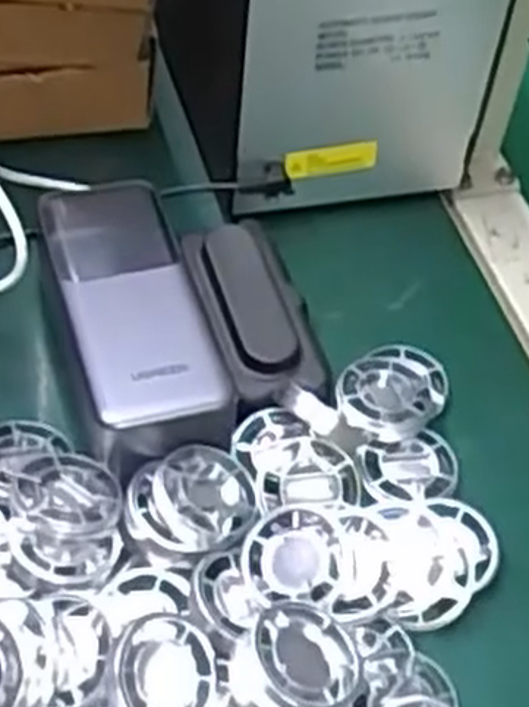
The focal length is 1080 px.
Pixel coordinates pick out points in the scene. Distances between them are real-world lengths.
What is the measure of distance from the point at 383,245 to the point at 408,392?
101 mm

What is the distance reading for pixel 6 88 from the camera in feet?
1.692

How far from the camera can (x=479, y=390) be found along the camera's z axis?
0.476 metres

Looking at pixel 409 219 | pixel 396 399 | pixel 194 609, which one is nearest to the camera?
pixel 194 609

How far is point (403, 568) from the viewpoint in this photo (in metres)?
0.386

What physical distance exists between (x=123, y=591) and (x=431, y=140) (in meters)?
0.268

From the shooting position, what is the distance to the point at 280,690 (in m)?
0.344

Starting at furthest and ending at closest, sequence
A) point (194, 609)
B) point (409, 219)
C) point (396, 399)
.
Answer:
point (409, 219) > point (396, 399) > point (194, 609)

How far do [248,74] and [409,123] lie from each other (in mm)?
91

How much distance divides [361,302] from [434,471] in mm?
97

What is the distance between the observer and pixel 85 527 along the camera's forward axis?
0.388 meters

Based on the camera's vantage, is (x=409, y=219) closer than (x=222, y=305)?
No

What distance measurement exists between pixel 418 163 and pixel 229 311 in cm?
14.1

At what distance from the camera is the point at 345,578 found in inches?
14.95

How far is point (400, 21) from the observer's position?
468 mm

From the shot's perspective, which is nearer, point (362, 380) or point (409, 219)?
point (362, 380)

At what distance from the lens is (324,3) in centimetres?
44.8

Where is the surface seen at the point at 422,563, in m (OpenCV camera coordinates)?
(0.056, 0.075, 0.388)

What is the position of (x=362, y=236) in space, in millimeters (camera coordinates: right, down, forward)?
(48, -58, 532)

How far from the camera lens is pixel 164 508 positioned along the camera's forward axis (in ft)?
1.278

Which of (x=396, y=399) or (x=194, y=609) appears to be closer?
(x=194, y=609)

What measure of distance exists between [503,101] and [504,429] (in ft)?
0.596

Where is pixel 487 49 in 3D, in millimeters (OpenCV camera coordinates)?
(102, -139, 493)
